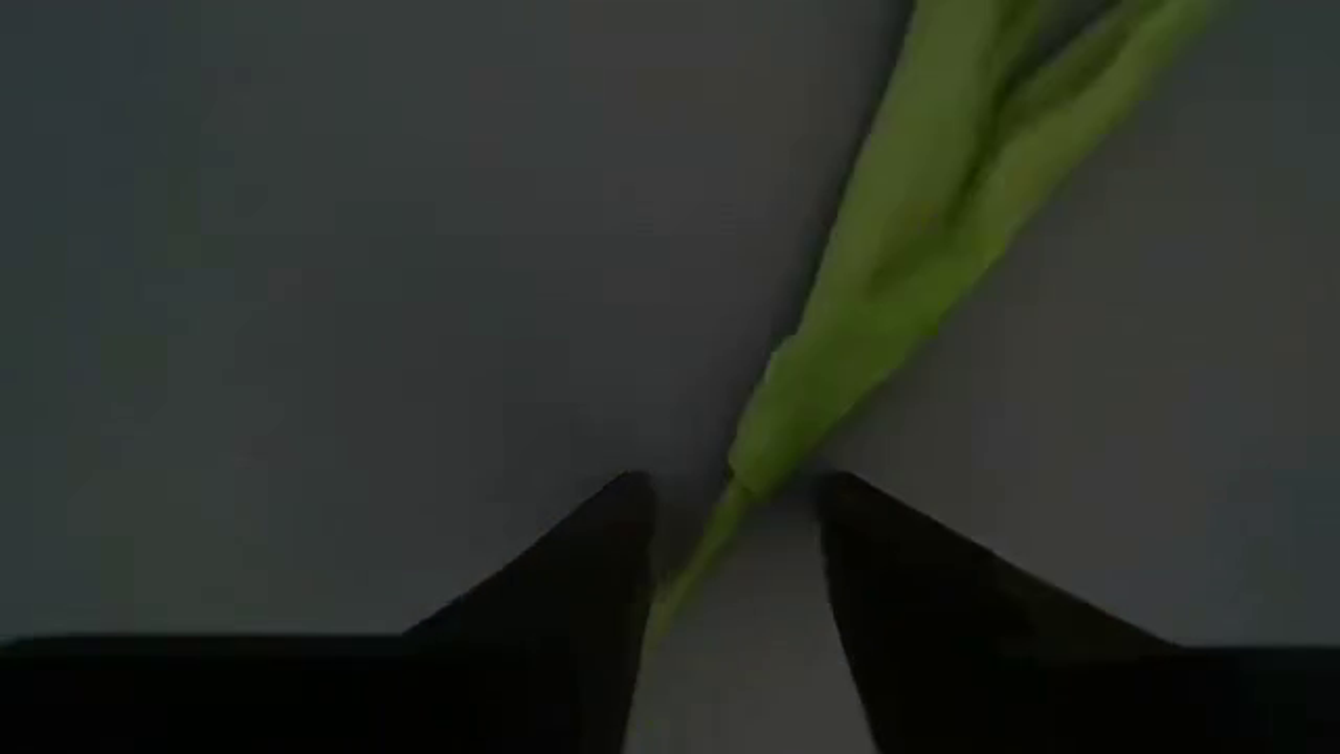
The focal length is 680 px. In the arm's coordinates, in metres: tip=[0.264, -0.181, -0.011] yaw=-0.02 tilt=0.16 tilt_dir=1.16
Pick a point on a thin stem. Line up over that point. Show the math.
Thin stem: at (712, 535)
Spot straight below the gripper: (742, 494)
Error right in the image ≈ -0.005 m
Error up in the image ≈ -0.007 m
Image right, in the arm's axes = (cos(yaw), sin(yaw)) = (cos(-0.02), sin(-0.02)) = (1.000, -0.020)
Image up, in the arm's axes = (-sin(yaw), cos(yaw)) = (0.020, 1.000)
Move = error right × image right + error up × image up = -0.005 × (1.000, -0.020) + (-0.007) × (0.020, 1.000) = (-0.005, -0.007) m
New position = tip + move = (0.264, -0.181) + (-0.005, -0.007) = (0.259, -0.188) m
Distance to move = √((-0.005)² + (-0.007)²) = 0.009 m
Lined up to begin with (within 0.02 m)? 0.009 < 0.02, so yes
